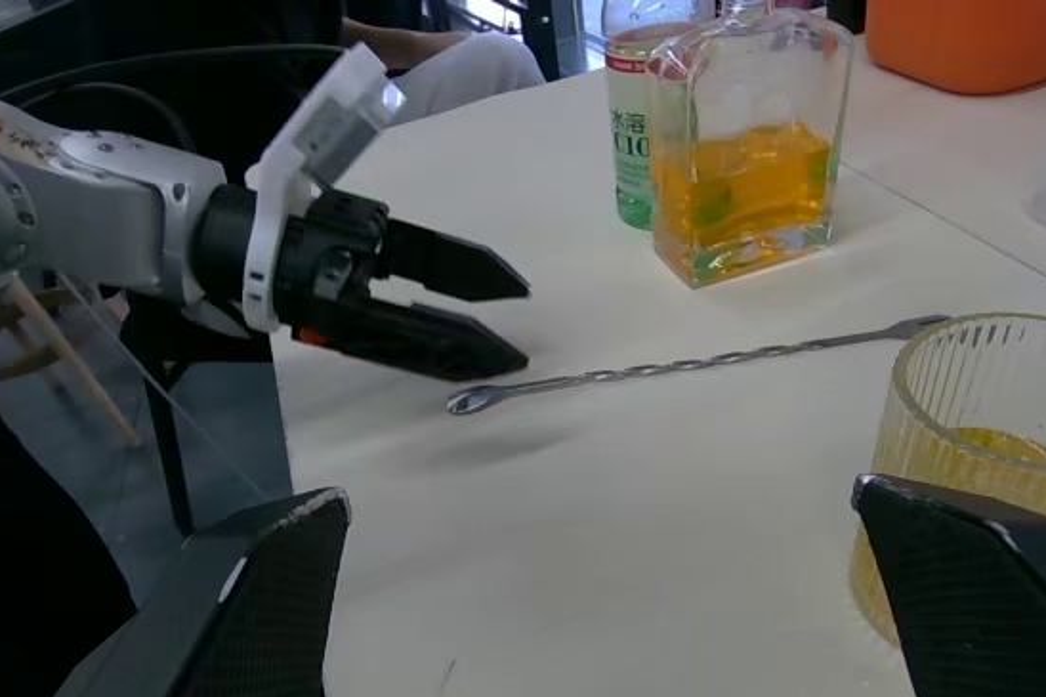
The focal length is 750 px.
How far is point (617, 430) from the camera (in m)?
0.34
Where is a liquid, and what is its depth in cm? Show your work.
Location: (743, 199)
Opposite edges: (655, 214), (828, 193)
Size in pixels = √((828 − 655)² + (214 − 193)²) = 174 px
Physical size ≈ 9.4 cm
Distance = focal length × physical size ÷ size in pixels = 750 × 9.4 ÷ 174 = 40.5 cm
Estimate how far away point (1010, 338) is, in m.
0.22
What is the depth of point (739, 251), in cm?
41.5
